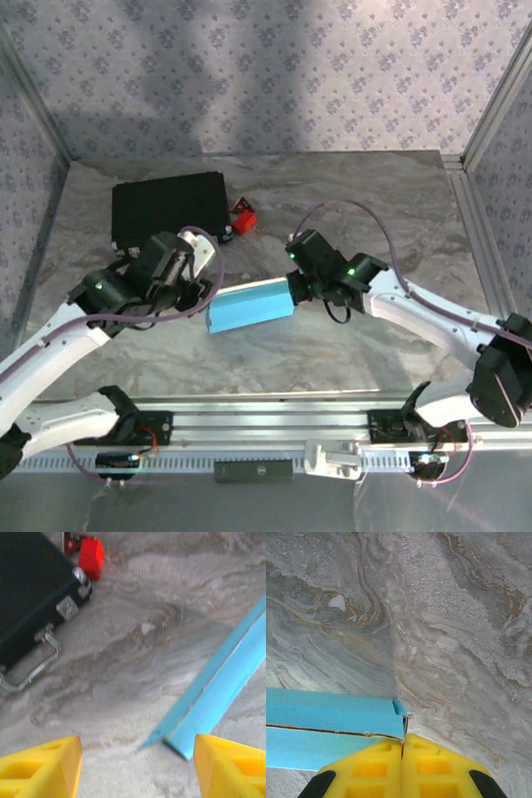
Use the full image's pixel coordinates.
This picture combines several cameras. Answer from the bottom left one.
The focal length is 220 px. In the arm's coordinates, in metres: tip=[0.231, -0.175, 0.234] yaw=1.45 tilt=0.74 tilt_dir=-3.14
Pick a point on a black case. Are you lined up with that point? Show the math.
Black case: pixel (4, 598)
Going straight down, the gripper lands at: (154, 735)
Gap right in the picture ≈ -0.205 m
Gap up in the picture ≈ 0.185 m
Picture right, in the arm's axes = (cos(yaw), sin(yaw)) = (cos(1.45), sin(1.45)) = (0.121, 0.993)
Picture up, in the arm's axes = (-sin(yaw), cos(yaw)) = (-0.993, 0.121)
Move = gap right · picture right + gap up · picture up = -0.205 · (0.121, 0.993) + 0.185 · (-0.993, 0.121) = (-0.209, -0.181) m
Goal = tip + move = (0.231, -0.175) + (-0.209, -0.181) = (0.022, -0.356) m
Length of the move = √((-0.209)² + (-0.181)²) = 0.276 m
Lined up (within 0.02 m)? 0.276 ≥ 0.02, so no
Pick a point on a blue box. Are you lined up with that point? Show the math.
Blue box: pixel (230, 676)
Going straight down, the gripper lands at: (154, 735)
Gap right in the picture ≈ 0.065 m
Gap up in the picture ≈ 0.046 m
Picture right, in the arm's axes = (cos(yaw), sin(yaw)) = (cos(1.45), sin(1.45)) = (0.121, 0.993)
Picture up, in the arm's axes = (-sin(yaw), cos(yaw)) = (-0.993, 0.121)
Move = gap right · picture right + gap up · picture up = 0.065 · (0.121, 0.993) + 0.046 · (-0.993, 0.121) = (-0.038, 0.070) m
Goal = tip + move = (0.231, -0.175) + (-0.038, 0.070) = (0.193, -0.105) m
Length of the move = √((-0.038)² + 0.070²) = 0.080 m
Lined up (within 0.02 m)? 0.080 ≥ 0.02, so no
